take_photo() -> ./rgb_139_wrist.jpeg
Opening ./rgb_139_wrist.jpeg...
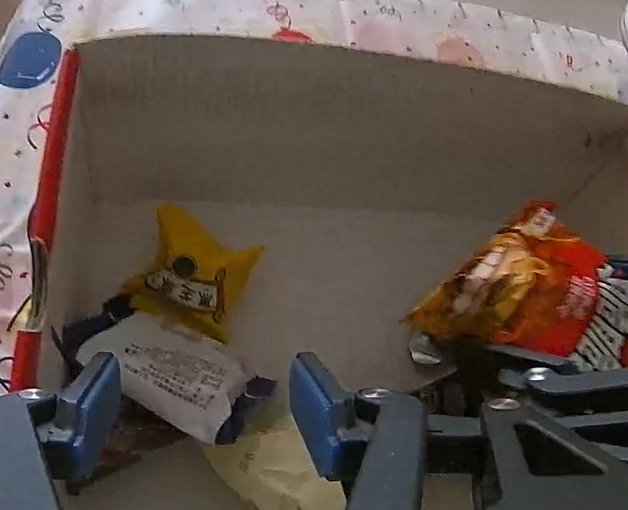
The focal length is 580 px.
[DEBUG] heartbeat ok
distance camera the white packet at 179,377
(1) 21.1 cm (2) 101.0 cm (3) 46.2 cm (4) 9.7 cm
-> 1
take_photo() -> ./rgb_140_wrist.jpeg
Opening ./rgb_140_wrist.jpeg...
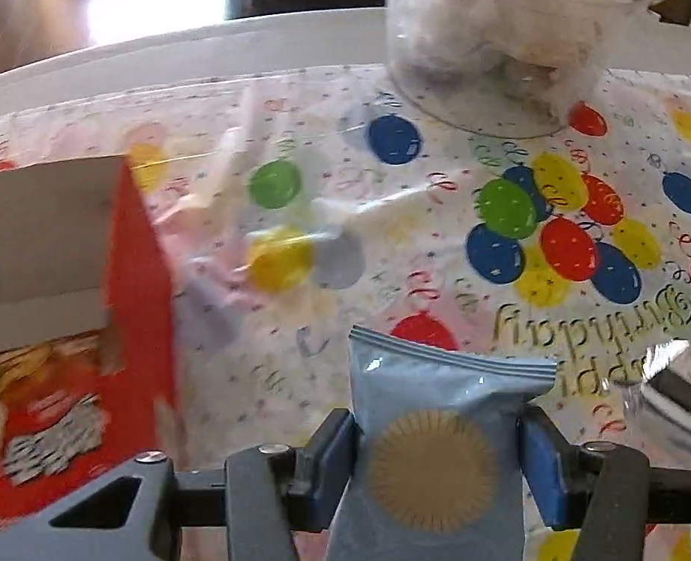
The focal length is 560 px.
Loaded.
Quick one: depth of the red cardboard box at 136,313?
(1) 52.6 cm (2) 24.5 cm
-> 2
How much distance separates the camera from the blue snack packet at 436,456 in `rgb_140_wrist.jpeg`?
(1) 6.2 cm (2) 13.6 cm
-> 2
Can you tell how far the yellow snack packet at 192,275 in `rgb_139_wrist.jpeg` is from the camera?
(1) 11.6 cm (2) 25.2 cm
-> 2
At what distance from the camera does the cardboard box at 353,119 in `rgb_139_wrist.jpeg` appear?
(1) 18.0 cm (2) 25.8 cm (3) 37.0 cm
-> 2
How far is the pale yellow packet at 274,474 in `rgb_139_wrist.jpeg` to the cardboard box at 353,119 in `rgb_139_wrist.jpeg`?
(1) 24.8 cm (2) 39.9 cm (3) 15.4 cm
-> 3
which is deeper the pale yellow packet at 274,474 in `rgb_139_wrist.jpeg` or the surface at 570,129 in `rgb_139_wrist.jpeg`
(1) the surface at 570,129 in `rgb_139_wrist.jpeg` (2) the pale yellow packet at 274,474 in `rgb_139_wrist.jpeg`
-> 1
